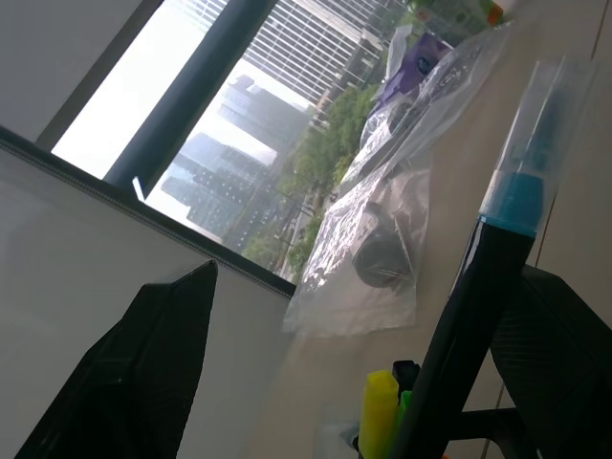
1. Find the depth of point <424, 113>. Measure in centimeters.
Around 40.5 cm.
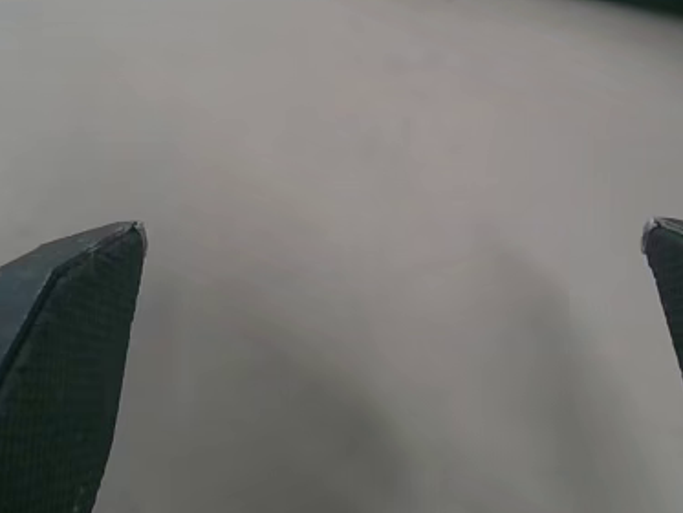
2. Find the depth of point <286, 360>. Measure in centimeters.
Around 11.9 cm.
